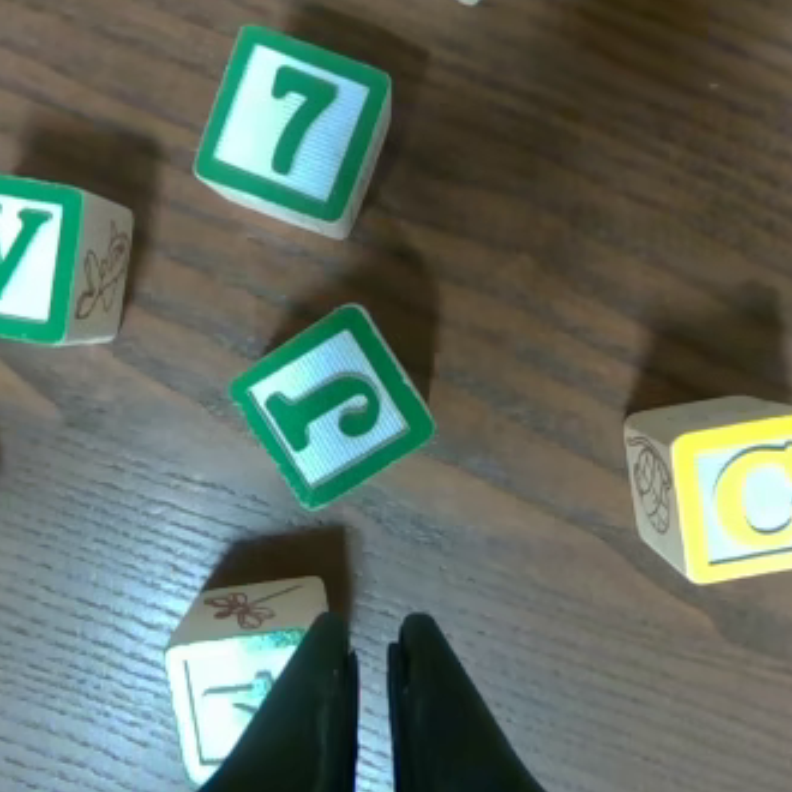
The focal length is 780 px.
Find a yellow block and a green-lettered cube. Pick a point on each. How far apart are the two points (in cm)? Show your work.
Yellow block: at (754, 466), depth ≈ 14.8 cm
Green-lettered cube: at (301, 106), depth ≈ 14.4 cm
Offset across the image ≈ 10.9 cm
Depth offset = 14.8 - 14.4 = 0.4 cm
Straight-line distance = √(offset across the image² + depth offset²) = √(10.9² + 0.4²) = 10.9 cm
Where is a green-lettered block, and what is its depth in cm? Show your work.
Position in the image: (327, 397)
Edge pixels: (291, 342), (375, 473)
Size in pixels = √((375 - 291)² + (473 - 342)²) = 156 px
Real size ≈ 3.0 cm
Depth = focal length · real size / size in pixels = 780 · 3.0 / 156 = 15.0 cm
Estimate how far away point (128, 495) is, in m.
0.18
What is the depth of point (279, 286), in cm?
17.7
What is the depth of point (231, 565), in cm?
18.3
